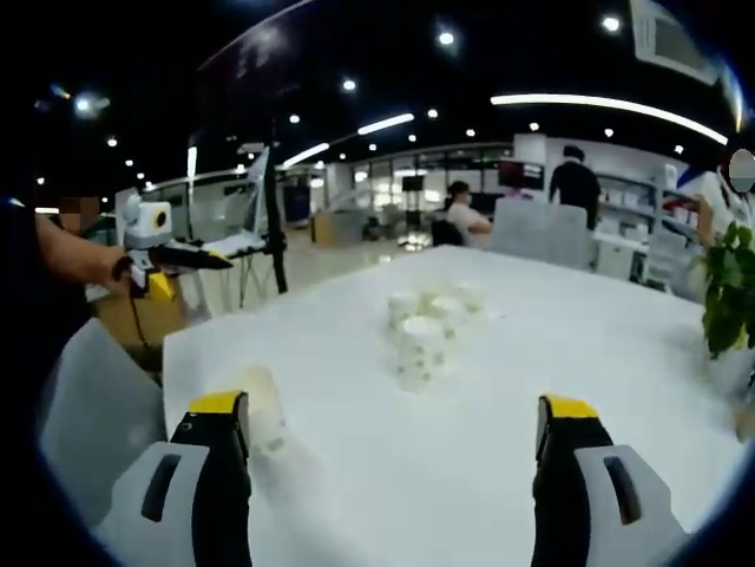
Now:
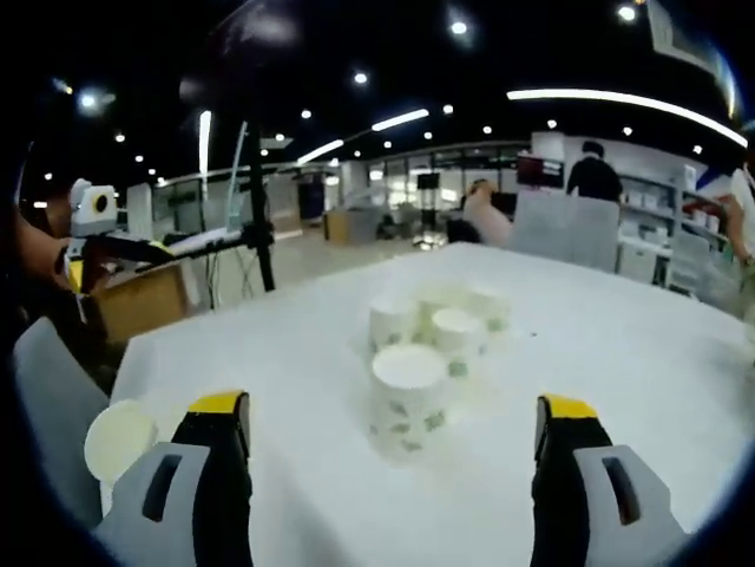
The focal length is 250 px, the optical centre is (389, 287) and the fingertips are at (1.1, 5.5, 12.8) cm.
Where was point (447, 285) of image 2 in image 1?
[435, 285]
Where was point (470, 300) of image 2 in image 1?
[455, 299]
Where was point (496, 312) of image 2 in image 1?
[478, 310]
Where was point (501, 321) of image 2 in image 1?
[484, 318]
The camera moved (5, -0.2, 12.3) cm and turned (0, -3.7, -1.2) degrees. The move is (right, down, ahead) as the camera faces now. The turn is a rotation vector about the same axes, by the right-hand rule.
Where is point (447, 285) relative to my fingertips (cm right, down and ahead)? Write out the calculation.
Same point in image 1: (435, 285)
Lens distortion: small
With the camera's turn undone = (435, 285) rotated by (0, 3.7, 1.2) degrees = (452, 286)
Disparity in x = 452 − 447 = 5 px, too small to triangulate
Depth ≈ 31.4 cm
Right of the camera ≈ 7.5 cm
Down from the camera ≈ -0.2 cm
Offset = (right, down, depth) − fingertips = (7.5, -0.2, 31.4) − (1.1, 5.5, 12.8) = (6.4, -5.7, 18.6) cm
Is that point where the fingertips would close? no
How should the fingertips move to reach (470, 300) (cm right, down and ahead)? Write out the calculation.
Same point in image 1: (455, 299)
Lens distortion: small
With the camera's turn undone = (455, 299) rotated by (0, 3.7, 1.2) degrees = (472, 301)
Disparity in x = 472 − 470 = 2 px, too small to triangulate
Depth ≈ 27.9 cm
Right of the camera ≈ 9.4 cm
Down from the camera ≈ 1.6 cm
Offset = (right, down, depth) − fingertips = (9.4, 1.6, 27.9) − (1.1, 5.5, 12.8) = (8.3, -3.9, 15.1) cm
Is that point where the fingertips would close? no
